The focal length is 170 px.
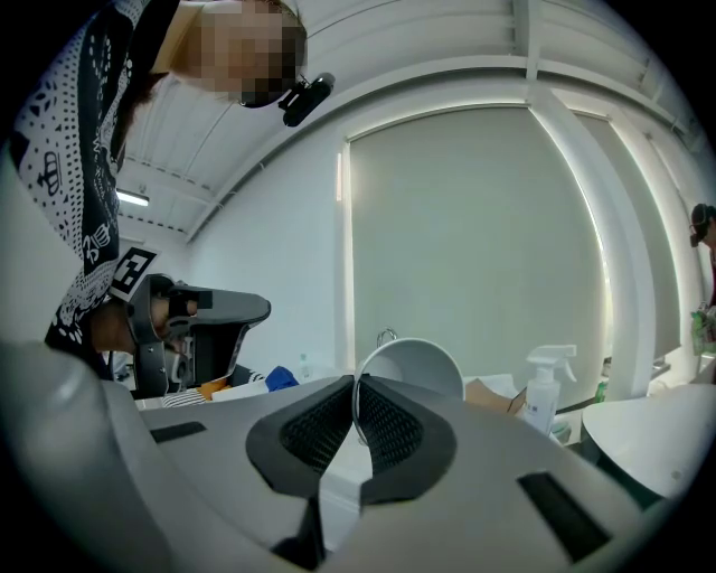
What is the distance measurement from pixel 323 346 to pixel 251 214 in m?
1.451

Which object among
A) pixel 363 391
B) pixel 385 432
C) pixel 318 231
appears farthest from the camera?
pixel 318 231

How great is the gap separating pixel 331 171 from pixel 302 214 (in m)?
0.352

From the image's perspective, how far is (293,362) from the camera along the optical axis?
0.923 metres

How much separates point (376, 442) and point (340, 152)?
1.483 metres

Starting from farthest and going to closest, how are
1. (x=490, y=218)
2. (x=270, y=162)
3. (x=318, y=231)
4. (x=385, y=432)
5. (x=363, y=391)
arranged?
(x=270, y=162) → (x=318, y=231) → (x=490, y=218) → (x=363, y=391) → (x=385, y=432)

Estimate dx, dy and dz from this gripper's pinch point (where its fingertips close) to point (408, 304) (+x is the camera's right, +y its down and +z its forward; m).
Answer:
(0.267, 0.010, 0.731)

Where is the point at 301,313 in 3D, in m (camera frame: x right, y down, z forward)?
(-0.326, 0.122, 0.931)

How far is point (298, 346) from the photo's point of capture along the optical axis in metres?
0.919

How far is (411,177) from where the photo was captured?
890 millimetres

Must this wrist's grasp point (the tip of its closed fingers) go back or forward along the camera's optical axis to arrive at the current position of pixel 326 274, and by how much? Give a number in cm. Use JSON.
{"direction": "forward", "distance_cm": 77.7}

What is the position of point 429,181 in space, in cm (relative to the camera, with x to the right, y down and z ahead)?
(41.8, -65.6, 84.1)

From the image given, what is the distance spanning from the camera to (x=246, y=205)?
1.461 metres

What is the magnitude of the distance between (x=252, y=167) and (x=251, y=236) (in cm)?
91.2

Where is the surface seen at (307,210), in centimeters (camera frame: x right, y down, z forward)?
(-33.8, -54.2, 101.8)

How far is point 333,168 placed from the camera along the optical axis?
0.973 m

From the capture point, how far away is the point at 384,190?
0.962 meters

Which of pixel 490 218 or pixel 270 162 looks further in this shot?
pixel 270 162

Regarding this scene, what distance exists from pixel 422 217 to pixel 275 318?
108.2 centimetres

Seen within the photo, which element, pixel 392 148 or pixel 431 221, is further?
pixel 392 148

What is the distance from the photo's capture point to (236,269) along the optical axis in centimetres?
136.4

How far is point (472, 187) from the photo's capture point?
0.732m

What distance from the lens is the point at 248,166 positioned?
1.398 m

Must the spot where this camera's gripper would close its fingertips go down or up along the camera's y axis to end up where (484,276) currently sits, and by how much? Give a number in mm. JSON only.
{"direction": "up", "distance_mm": 129}

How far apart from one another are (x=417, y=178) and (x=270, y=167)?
4.882ft

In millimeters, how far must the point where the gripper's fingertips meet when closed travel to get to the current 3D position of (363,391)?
17

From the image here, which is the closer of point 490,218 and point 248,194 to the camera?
point 490,218
